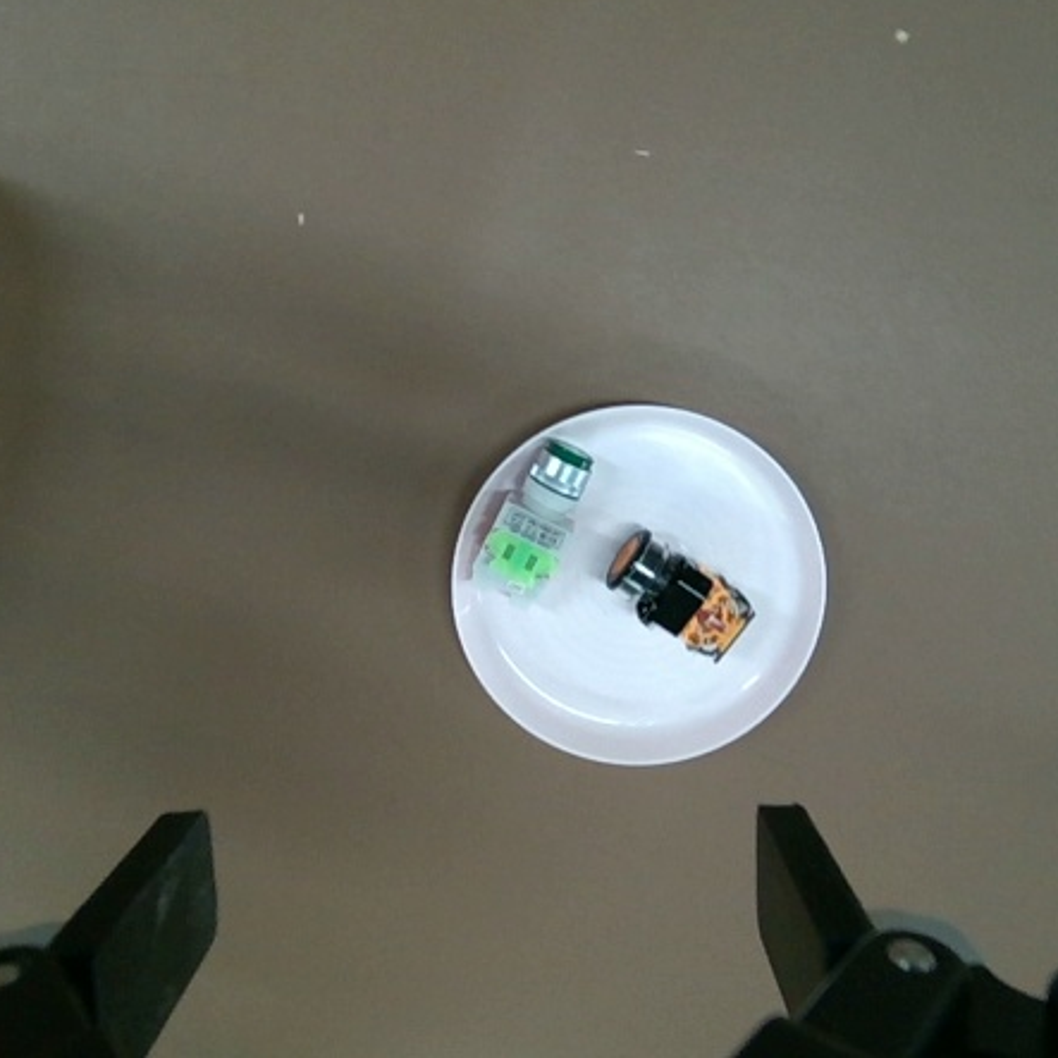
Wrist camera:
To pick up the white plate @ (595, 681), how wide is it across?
about 18.7 centimeters
